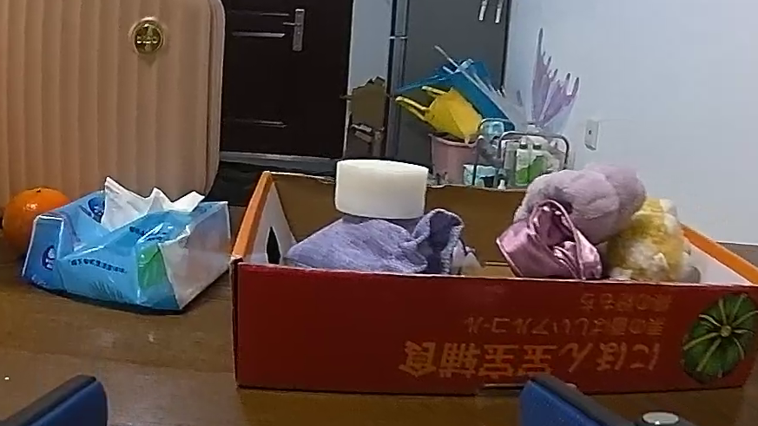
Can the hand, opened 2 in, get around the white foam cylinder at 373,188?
yes

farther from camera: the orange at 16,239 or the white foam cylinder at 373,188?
the orange

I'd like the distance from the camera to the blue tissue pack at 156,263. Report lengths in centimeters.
41 cm

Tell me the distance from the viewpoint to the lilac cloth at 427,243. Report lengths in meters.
0.37 m

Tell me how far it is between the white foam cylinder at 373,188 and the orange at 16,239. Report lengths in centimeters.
29 cm

